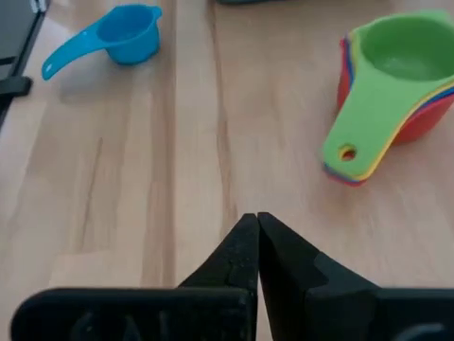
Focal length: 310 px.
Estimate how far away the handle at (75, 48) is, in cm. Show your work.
Physical size: about 6.7 cm
Edge pixels: (42, 67), (97, 36)
Apparent size = sqrt((97 - 42)^2 + (67 - 36)^2) = 63 px
Distance = focal length * physical size / apparent size = 310 * 6.7 / 63 = 33.0 cm
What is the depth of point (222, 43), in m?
0.330
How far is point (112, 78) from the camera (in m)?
0.328
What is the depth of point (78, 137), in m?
0.290
